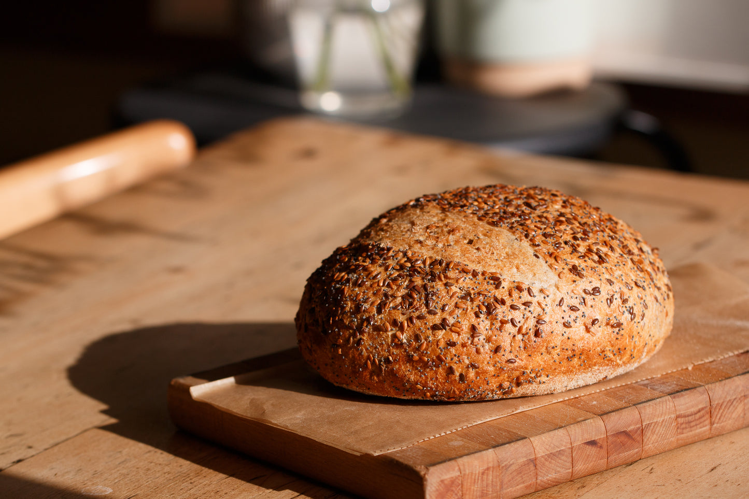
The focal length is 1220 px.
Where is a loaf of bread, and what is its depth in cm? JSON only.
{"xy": [484, 299], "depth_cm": 65.9}
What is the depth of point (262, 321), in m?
0.850
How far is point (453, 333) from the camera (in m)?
0.653
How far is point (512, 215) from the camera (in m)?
0.707
